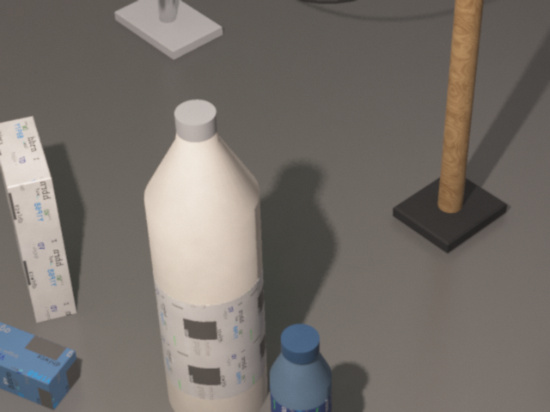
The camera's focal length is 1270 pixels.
distance from the bottle @ (301, 373) to the box @ (35, 220)?
(1) 186 millimeters
(2) 286 millimeters
-> (2) 286 millimeters
I need to know which of the surface at (274, 346) and the bottle @ (301, 373) is farther from the camera.
(1) the bottle @ (301, 373)
(2) the surface at (274, 346)
-> (2) the surface at (274, 346)
Compute the depth of the box @ (35, 220) in camera coordinates.
(1) 263 millimeters
(2) 540 millimeters
(3) 1110 millimeters
(4) 2280 millimeters
-> (3) 1110 millimeters
